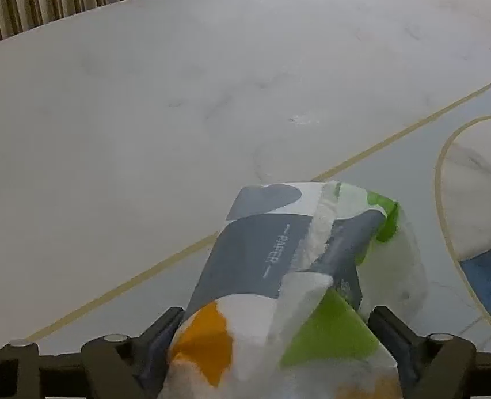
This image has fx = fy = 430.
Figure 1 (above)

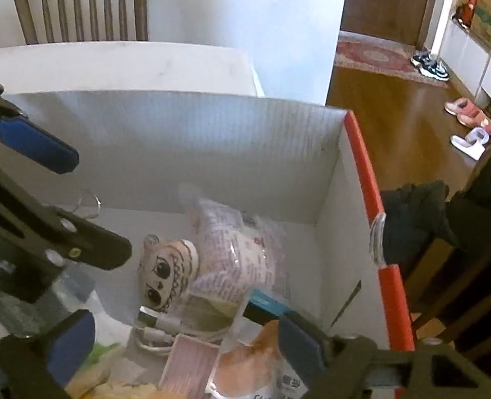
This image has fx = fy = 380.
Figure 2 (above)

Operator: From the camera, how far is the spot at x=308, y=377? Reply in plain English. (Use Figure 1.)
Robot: The spot at x=308, y=377 appears at a camera distance of 10.4 centimetres.
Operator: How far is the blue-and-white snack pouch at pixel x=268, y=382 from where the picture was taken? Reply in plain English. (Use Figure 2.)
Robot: Seen from the camera, the blue-and-white snack pouch at pixel x=268, y=382 lies at a depth of 18.7 centimetres.
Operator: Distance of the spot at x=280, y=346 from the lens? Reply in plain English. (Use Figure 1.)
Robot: The distance from the camera to the spot at x=280, y=346 is 10.5 centimetres.
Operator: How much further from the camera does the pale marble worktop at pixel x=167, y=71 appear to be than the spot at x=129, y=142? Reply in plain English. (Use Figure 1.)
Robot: The pale marble worktop at pixel x=167, y=71 is farther from the camera than the spot at x=129, y=142 by 5.5 centimetres.
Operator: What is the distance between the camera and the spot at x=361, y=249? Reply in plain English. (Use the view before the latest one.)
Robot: The spot at x=361, y=249 sits 13.0 centimetres from the camera.
